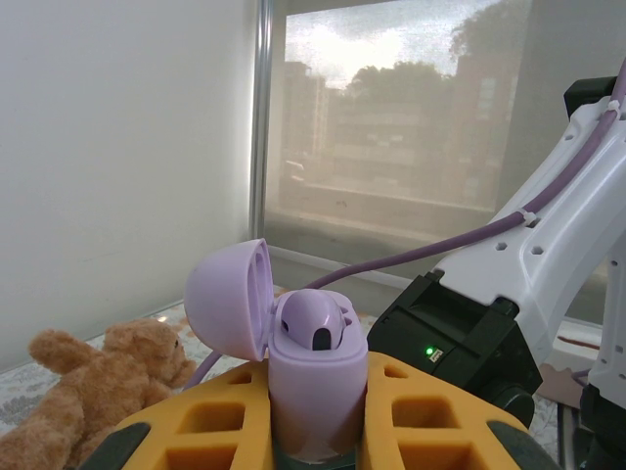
The camera sees the seated earbud seen at <311, 318> at a depth of 0.07m.
The distance from the brown teddy bear seen at <105, 386> to the seated earbud seen at <311, 318> is 0.46m.
When the lid and the brown teddy bear are compared by camera distance, the farther is the brown teddy bear.
